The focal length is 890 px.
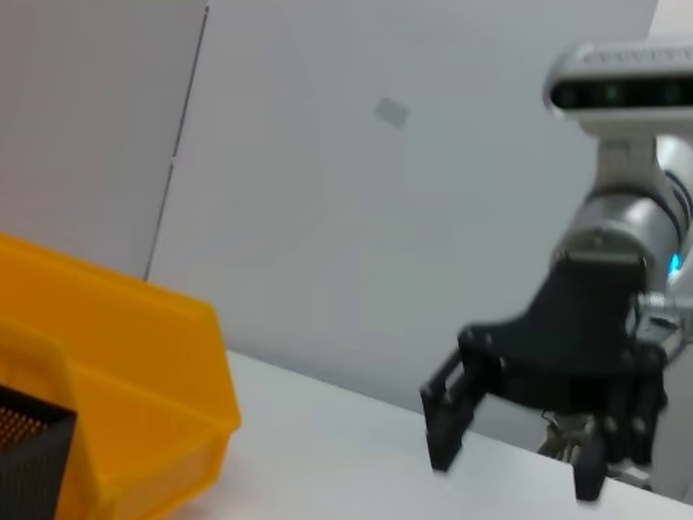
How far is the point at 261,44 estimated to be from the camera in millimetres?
837

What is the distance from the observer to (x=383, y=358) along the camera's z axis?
85.5 centimetres

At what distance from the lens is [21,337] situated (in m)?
0.393

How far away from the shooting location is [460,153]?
0.818 metres

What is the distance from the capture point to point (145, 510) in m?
0.440

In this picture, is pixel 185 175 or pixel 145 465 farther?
pixel 185 175

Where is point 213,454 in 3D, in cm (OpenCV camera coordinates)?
(-7.4, 10.9, 49.9)

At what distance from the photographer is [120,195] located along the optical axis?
2.611 ft

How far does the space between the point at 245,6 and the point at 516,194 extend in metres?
0.305

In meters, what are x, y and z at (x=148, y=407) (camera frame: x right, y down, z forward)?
(-0.115, 0.086, 0.519)

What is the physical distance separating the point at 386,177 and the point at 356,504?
0.340m

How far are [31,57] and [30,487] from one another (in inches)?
15.02

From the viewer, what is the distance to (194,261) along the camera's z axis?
34.46 inches

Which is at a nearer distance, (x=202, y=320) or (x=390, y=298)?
(x=202, y=320)

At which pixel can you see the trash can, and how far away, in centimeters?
(110, 366), 53.0 centimeters

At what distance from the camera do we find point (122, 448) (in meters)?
0.526

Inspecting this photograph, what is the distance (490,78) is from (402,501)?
39.1cm
